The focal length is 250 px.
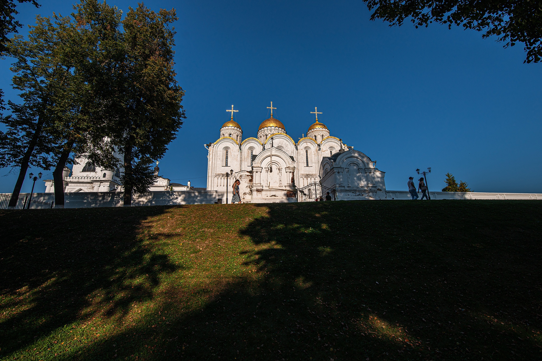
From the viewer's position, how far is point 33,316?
5371mm

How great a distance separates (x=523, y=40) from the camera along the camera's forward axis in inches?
291

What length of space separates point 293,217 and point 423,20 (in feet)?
29.4

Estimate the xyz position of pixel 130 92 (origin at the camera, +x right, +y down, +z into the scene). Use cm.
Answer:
(-873, -548, 1555)

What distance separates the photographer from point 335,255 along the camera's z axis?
7871 mm

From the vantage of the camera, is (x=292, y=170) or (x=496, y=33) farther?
(x=292, y=170)

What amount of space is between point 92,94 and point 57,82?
3.64 metres

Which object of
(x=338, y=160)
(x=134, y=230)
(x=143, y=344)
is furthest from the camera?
(x=338, y=160)

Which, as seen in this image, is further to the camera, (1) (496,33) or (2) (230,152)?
(2) (230,152)

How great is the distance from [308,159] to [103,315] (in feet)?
120

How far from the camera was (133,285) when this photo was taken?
6578mm

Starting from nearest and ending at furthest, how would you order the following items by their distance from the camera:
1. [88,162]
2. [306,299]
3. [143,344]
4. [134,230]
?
[143,344] → [306,299] → [134,230] → [88,162]

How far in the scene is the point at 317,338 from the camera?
15.9 ft

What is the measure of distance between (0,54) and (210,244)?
14762 mm

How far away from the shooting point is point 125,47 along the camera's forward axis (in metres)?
14.5

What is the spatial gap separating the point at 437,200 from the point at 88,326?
16.4 metres

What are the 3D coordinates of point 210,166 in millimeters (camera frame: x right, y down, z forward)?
(-9104, -2087, 37844)

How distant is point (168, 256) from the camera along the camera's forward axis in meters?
8.04

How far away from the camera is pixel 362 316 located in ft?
17.8

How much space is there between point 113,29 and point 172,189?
98.0ft

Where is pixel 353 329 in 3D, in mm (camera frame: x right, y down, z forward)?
(1667, 3012, 5047)

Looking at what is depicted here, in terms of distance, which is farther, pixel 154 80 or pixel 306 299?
pixel 154 80

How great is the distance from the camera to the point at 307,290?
6258mm
